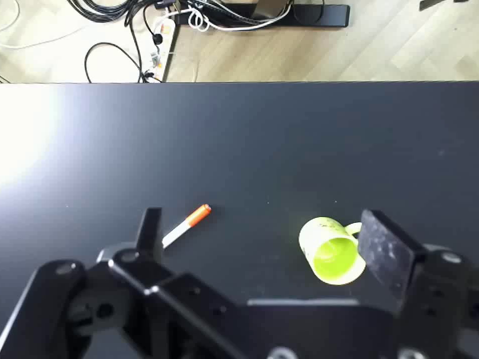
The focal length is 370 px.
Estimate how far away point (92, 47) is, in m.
1.501
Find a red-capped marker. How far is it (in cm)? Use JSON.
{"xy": [185, 228], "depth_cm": 66.5}
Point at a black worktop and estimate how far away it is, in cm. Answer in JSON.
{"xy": [223, 144], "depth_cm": 64.9}
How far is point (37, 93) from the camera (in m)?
0.649
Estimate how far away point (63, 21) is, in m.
1.484
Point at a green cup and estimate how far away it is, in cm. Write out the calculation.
Pixel: (333, 253)
Opposite edges: (327, 217), (336, 285)
Size in pixels = sqrt((336 - 327)^2 + (285 - 217)^2) = 69 px
Real size ≈ 11.7 cm
Depth = focal length * real size / size in pixels = 370 * 11.7 / 69 = 62.7 cm
